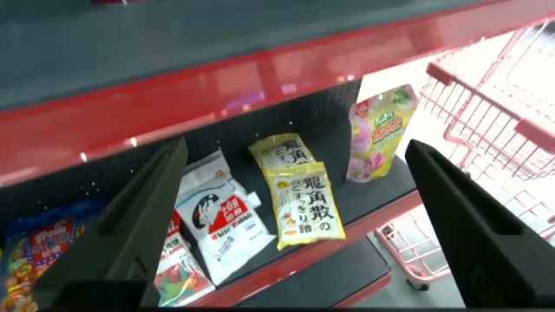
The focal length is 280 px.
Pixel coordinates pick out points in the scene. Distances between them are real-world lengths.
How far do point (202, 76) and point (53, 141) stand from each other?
0.340ft

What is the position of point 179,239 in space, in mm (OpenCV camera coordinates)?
(-169, 137, 498)

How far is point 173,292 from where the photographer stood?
0.474 m

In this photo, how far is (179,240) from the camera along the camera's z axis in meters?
0.497

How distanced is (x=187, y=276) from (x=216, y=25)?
41.2cm

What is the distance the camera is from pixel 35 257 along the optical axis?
1.605 ft

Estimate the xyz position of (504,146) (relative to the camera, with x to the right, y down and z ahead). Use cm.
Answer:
(42.8, -2.7, 53.2)

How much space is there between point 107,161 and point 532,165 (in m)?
0.800

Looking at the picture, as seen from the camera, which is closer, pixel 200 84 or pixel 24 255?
pixel 200 84

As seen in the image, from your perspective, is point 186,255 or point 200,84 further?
point 186,255

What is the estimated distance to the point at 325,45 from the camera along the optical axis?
9.15 inches

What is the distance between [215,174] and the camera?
0.596 meters

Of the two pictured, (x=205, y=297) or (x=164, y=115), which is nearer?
(x=164, y=115)

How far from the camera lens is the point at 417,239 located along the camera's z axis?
3.566 ft

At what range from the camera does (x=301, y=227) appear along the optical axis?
54.3 centimetres

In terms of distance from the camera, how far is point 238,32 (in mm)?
230

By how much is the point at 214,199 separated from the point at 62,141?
1.258 ft

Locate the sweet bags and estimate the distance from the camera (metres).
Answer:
(306, 206), 0.572 metres
